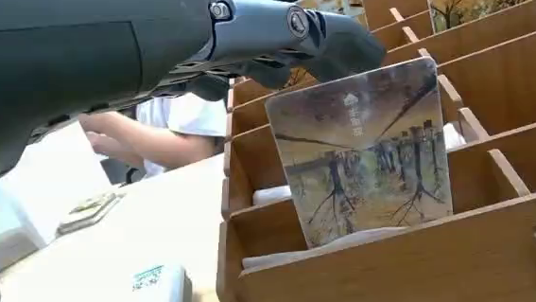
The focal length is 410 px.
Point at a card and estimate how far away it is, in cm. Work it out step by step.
Pixel: (357, 125)
Edge pixels: (286, 175), (443, 134)
Span in the image = √((443 − 286)² + (175 − 134)²) = 162 px
Real span ≈ 4.9 cm
Depth = focal length × real span / span in the image = 410 × 4.9 / 162 = 12.4 cm
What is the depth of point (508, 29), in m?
0.174
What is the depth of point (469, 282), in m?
0.119
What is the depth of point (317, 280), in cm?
12.5
